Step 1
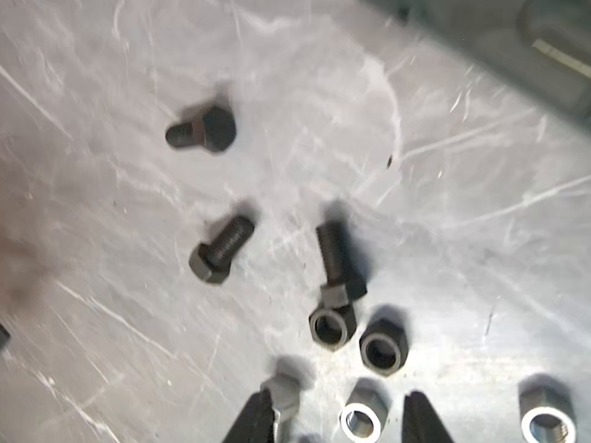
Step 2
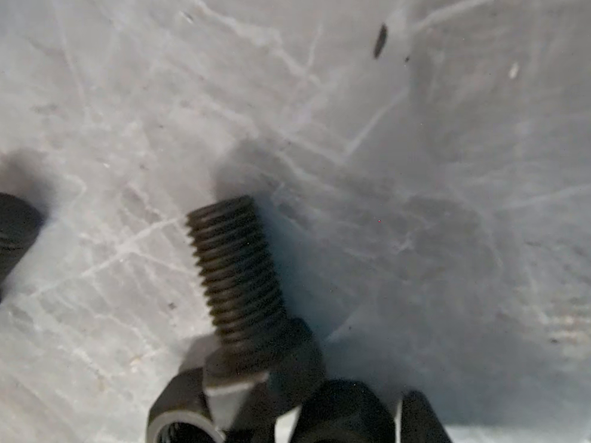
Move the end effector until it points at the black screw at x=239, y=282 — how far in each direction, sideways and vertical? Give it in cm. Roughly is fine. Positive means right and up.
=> [-2, 3]
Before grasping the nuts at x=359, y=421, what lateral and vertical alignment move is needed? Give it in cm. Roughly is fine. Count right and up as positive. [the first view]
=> [1, -13]
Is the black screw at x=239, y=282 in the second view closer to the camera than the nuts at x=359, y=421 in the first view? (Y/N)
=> Y
